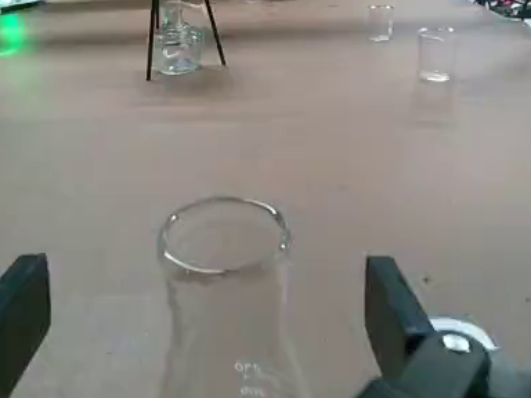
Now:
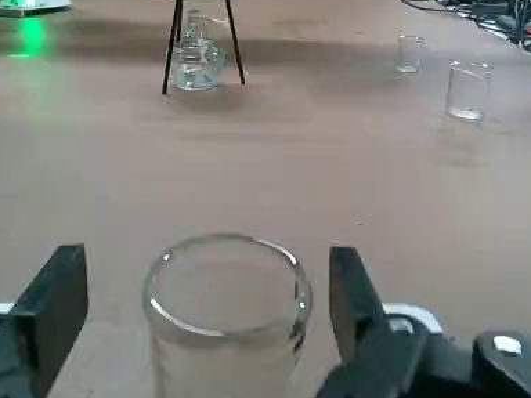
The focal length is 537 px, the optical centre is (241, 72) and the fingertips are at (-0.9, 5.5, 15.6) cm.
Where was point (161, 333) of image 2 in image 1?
[174, 276]
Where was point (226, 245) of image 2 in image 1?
[220, 206]
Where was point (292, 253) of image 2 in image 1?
[273, 207]
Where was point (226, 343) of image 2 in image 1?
[224, 279]
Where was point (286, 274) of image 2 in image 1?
[272, 228]
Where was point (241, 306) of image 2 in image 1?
[235, 261]
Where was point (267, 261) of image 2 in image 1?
[256, 217]
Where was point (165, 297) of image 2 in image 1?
[175, 249]
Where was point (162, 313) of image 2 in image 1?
[175, 261]
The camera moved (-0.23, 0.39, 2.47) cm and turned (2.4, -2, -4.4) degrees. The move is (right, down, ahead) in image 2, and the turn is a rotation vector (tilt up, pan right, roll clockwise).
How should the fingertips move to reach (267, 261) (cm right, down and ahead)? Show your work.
In image 1: (256, 217)
Lens distortion: small, but the shift is too small to rely on once the turn is undone
Depth ≈ 19.0 cm
Right of the camera = (x − centre x) × depth / focal length = (267 − 241) × 19.0 / 537 = 0.9 cm
Down from the camera = (y − centre y) × depth / focal length = (261 − 72) × 19.0 / 537 = 6.7 cm
Offset = (right, down, depth) − fingertips = (0.9, 6.7, 19.0) − (-0.9, 5.5, 15.6) = (1.8, 1.2, 3.4) cm
Between the fingers? no
